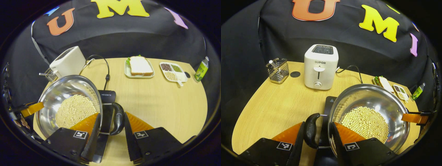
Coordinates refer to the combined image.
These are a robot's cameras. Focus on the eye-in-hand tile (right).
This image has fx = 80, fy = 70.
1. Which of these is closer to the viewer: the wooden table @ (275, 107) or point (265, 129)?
Point (265, 129)
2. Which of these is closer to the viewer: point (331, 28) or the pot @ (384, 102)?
The pot @ (384, 102)
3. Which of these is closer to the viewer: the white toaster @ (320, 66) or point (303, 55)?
The white toaster @ (320, 66)
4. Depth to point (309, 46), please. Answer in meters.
Approx. 0.467 meters
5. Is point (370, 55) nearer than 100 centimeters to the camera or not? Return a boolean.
True
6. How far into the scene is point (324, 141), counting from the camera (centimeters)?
Approx. 15.0 centimeters
